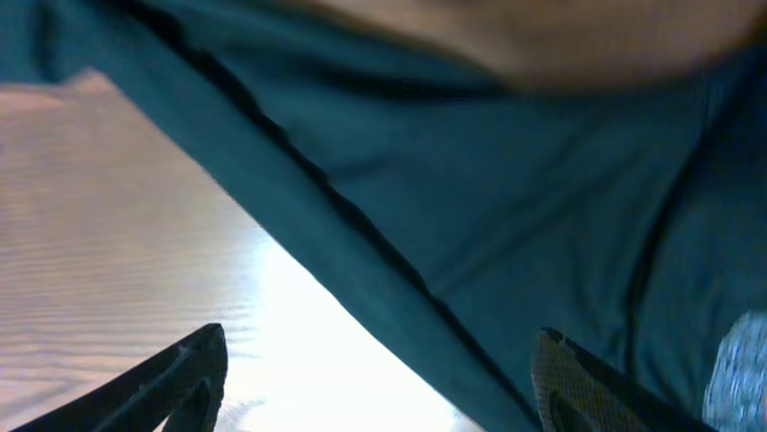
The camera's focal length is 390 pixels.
The straight-line distance between the gripper tips and the dark cloth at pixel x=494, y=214 is 13.2 centimetres.
